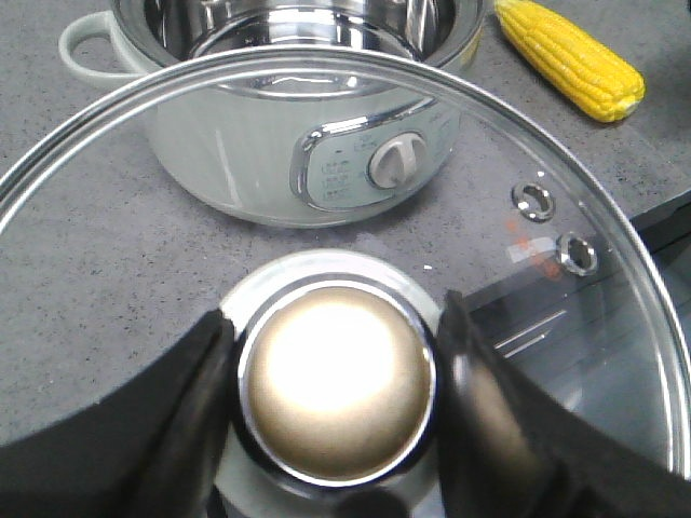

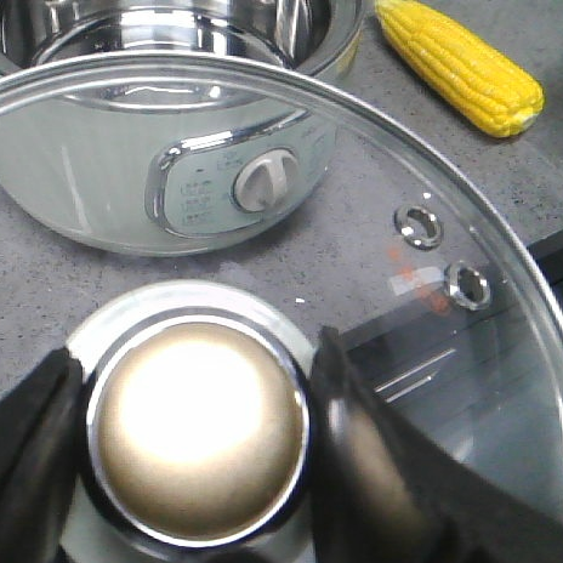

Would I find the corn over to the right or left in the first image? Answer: right
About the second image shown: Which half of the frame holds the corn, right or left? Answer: right
